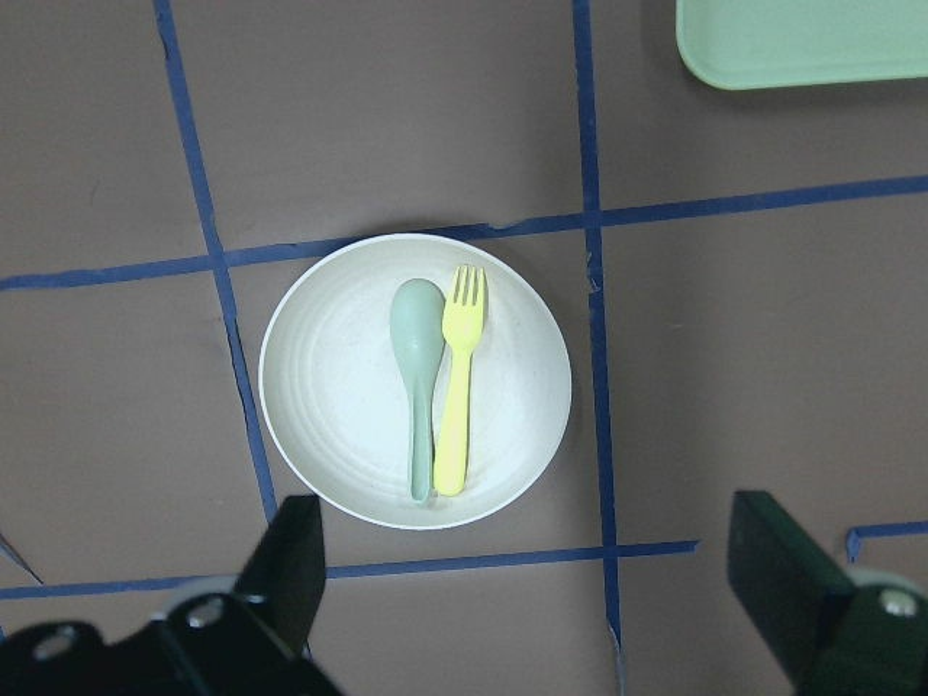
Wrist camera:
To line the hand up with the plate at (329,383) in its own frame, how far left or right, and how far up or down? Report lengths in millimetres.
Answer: left 117 and down 48
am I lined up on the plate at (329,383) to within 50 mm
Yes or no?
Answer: No.
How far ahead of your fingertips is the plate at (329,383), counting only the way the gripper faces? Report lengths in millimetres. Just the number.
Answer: 293
